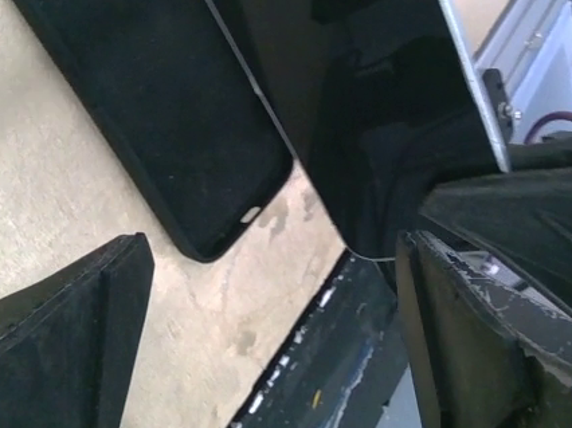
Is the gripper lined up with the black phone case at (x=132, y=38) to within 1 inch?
no
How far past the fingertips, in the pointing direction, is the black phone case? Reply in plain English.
About 3.9 inches, forward only.
